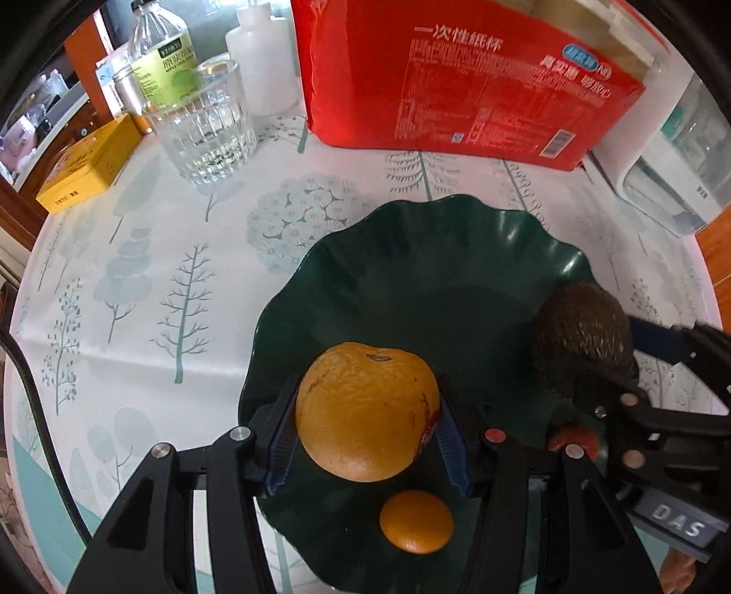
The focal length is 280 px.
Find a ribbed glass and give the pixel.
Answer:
(205, 133)

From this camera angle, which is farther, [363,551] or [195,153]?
[195,153]

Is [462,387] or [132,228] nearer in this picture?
[462,387]

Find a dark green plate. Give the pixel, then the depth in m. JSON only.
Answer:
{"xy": [411, 255], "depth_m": 0.155}

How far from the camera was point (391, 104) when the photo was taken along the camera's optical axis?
0.511 feet

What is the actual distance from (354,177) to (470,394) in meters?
0.167

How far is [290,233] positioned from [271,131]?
131 mm

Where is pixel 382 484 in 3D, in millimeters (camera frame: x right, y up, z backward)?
(9, -87, -121)

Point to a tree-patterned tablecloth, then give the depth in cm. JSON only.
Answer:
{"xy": [151, 283], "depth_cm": 16.1}

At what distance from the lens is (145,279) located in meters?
0.162

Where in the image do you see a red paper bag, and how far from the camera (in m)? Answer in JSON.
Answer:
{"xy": [457, 77], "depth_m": 0.127}

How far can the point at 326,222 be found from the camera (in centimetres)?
17.9

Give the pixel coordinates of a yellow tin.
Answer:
[87, 166]

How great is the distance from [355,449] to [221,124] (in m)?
0.230

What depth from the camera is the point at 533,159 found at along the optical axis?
0.671ft

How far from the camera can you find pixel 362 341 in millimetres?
145

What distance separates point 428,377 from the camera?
0.320 feet

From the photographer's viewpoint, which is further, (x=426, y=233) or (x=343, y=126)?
(x=343, y=126)

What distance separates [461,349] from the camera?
0.475 ft

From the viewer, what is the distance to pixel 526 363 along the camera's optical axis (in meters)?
0.142

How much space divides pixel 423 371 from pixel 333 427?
3.7 centimetres

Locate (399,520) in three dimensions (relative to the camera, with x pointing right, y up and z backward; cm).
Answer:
(1.5, -9.1, -9.6)

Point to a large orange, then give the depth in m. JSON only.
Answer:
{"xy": [365, 411], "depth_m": 0.083}
